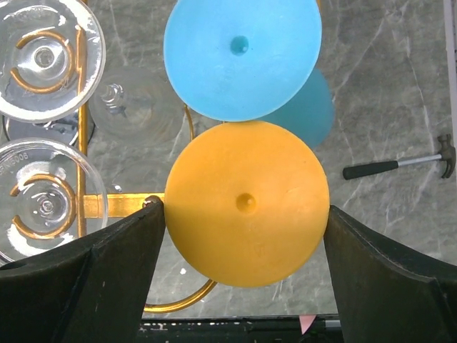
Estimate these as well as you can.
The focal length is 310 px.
**Question:** Tell me the gap between the fingertips and the blue bowl near (242, 44). In cm, please. Digits only.
**Answer:** 7.8

**Question:** the small hammer less than 20 centimetres from the end effector fingertips
Yes or no?
**Answer:** No.

